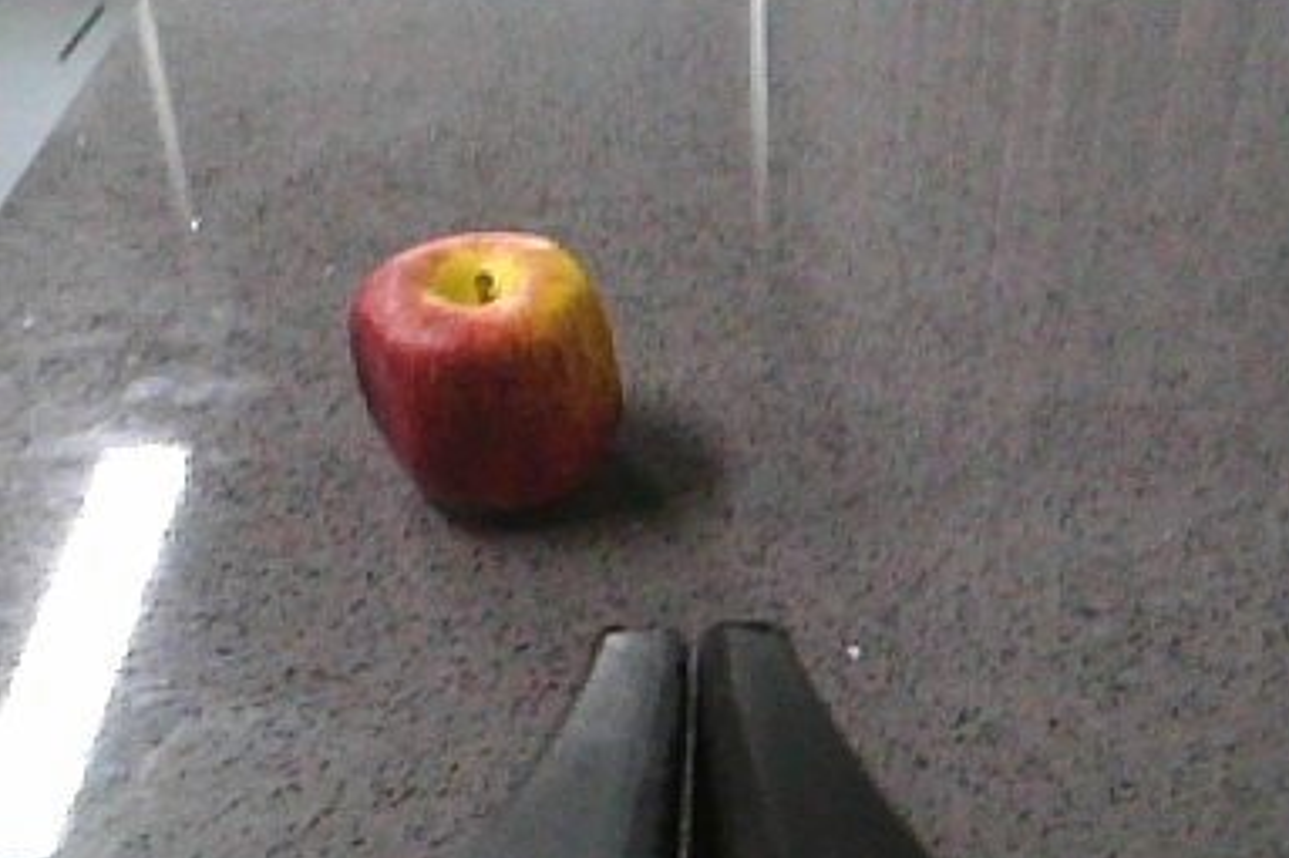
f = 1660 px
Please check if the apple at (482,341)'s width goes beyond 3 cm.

yep

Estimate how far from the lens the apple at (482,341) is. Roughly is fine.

That's 42 cm.

